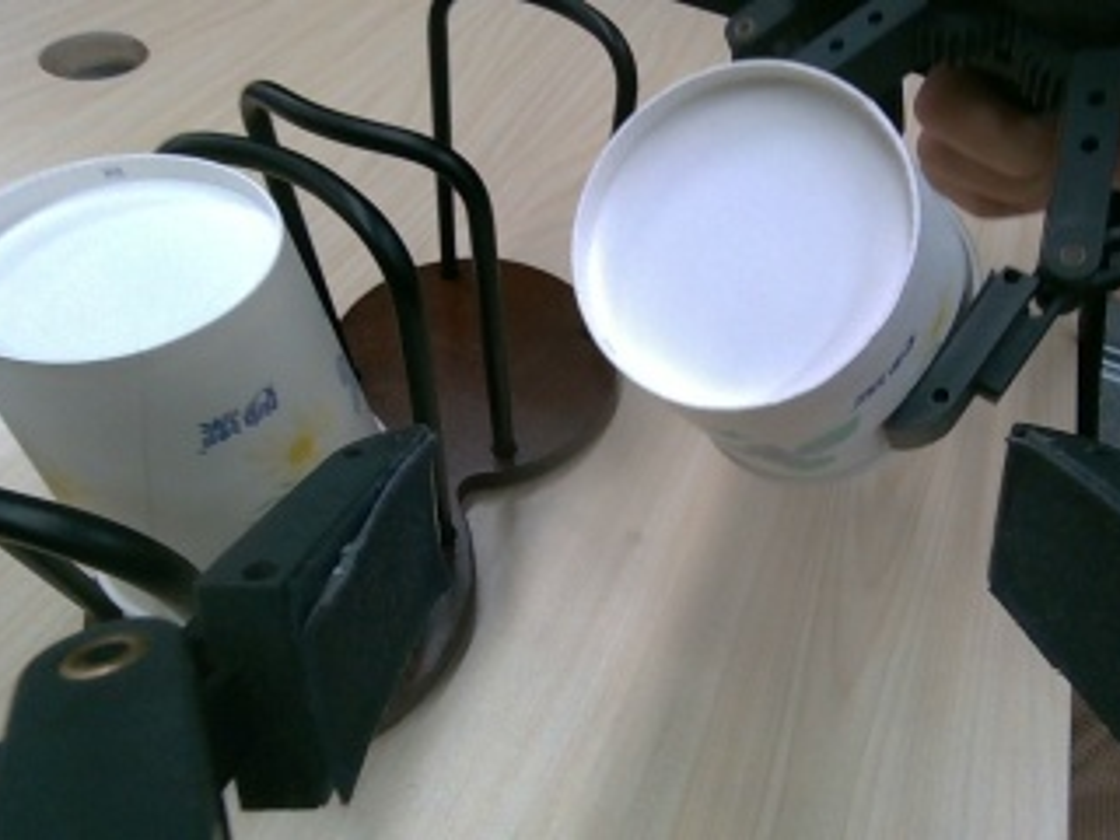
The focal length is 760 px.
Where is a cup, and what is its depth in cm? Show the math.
Position in the image: (127, 306)
Edge pixels: (15, 437), (292, 248)
Span in pixels = sqrt((292 - 15)**2 + (437 - 248)**2) = 335 px
True span ~ 5.6 cm
Distance from the camera = focal length * true span / span in pixels = 760 * 5.6 / 335 = 12.7 cm
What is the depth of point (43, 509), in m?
0.104
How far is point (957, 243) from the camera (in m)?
0.134
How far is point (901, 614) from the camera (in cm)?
25.4
